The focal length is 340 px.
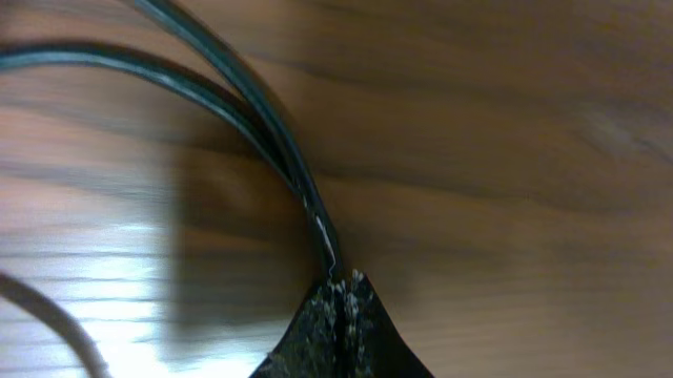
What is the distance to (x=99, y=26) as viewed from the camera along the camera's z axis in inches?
3.06

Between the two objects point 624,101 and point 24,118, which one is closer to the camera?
point 24,118

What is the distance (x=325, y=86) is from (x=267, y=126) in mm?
19

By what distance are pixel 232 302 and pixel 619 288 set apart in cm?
13.7

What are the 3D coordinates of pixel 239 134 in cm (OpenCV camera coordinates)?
(-2.4, -1.4, 8.8)

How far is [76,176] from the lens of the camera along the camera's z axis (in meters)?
0.081

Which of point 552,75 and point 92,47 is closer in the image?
point 92,47

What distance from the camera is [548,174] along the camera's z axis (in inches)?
4.35

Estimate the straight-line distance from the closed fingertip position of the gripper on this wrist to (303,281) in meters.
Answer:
0.012

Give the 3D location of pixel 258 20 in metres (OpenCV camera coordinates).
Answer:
(-0.019, -0.042, 0.085)

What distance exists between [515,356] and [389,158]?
85mm

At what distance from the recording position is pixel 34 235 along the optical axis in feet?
0.265

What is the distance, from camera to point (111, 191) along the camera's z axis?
8.3cm

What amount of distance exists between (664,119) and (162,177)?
162mm

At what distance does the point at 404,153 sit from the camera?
3.88 inches

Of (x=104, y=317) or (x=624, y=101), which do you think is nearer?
(x=104, y=317)

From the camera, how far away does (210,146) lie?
0.285 feet

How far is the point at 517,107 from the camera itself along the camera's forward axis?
0.343 ft

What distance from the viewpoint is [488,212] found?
10.7cm

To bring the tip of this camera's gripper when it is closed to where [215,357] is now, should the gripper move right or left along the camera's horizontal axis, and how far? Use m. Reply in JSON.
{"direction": "left", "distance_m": 0.033}

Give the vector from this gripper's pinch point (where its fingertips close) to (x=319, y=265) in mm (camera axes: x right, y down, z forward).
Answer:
(-4, -13, 3)

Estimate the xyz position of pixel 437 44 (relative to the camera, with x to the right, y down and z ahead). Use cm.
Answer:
(3.0, -4.0, 9.6)

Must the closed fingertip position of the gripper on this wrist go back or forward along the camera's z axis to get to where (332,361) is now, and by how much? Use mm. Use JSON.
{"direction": "back", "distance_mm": 34}

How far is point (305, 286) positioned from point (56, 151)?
0.230 ft
